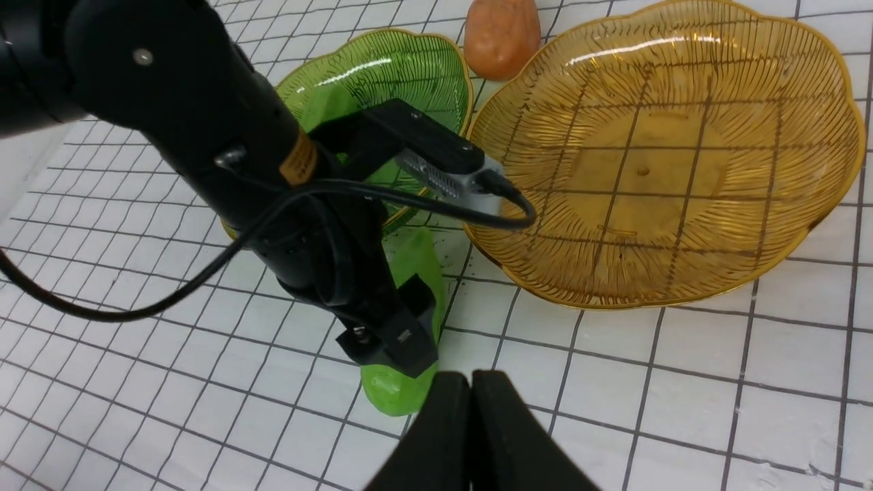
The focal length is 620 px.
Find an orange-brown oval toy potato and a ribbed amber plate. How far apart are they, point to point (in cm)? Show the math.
Orange-brown oval toy potato: at (501, 36), depth ≈ 49.2 cm
Ribbed amber plate: at (671, 130), depth ≈ 44.0 cm
Difference across the image ≈ 14.4 cm
Depth difference = 49.2 − 44.0 = 5.2 cm
Total distance = √(difference across the image² + depth difference²) = √(14.4² + 5.2²) = 15.3 cm
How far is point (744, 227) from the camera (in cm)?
38.1
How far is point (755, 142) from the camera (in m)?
0.408
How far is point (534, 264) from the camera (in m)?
0.418
